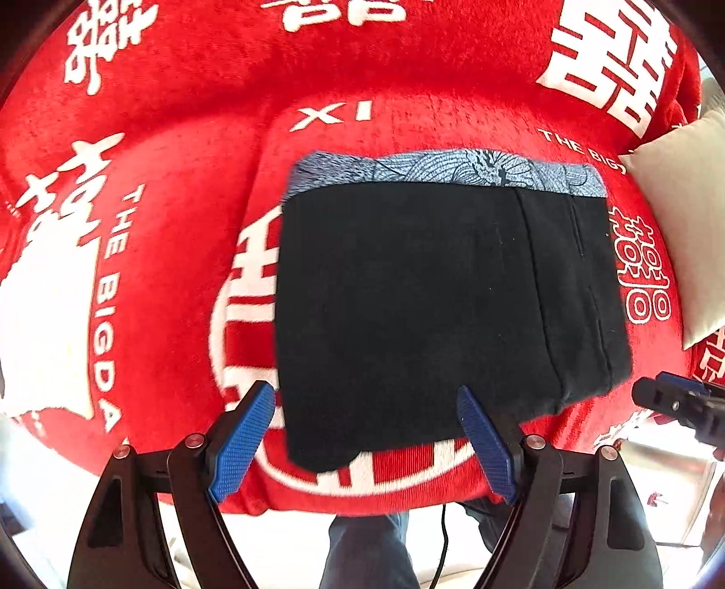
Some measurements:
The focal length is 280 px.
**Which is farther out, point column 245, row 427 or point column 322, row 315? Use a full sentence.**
Out of point column 245, row 427 and point column 322, row 315, the one further from the camera is point column 322, row 315.

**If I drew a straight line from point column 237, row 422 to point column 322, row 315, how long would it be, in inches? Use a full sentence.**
The distance of point column 237, row 422 from point column 322, row 315 is about 3.2 inches.

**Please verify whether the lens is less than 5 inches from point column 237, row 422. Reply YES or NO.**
YES

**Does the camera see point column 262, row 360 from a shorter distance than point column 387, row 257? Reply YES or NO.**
NO

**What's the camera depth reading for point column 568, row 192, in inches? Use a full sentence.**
Measured from the camera, point column 568, row 192 is 6.3 inches away.

